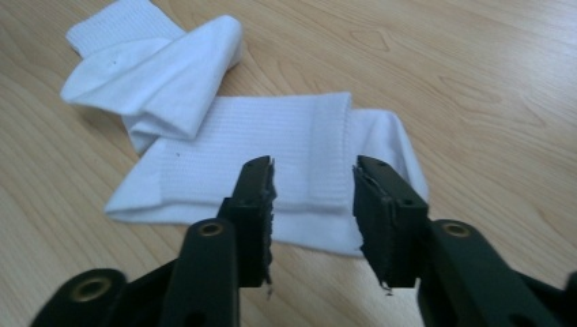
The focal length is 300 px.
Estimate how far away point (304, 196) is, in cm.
16.1
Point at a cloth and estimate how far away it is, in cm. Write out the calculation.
Location: (149, 72)
Edges: (66, 101), (412, 152)
Apparent size = sqrt((412 - 66)^2 + (152 - 101)^2) = 350 px
Real size: about 20.6 cm
Depth = focal length * real size / apparent size = 300 * 20.6 / 350 = 17.7 cm
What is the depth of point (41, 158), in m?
0.19
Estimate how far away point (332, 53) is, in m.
0.20
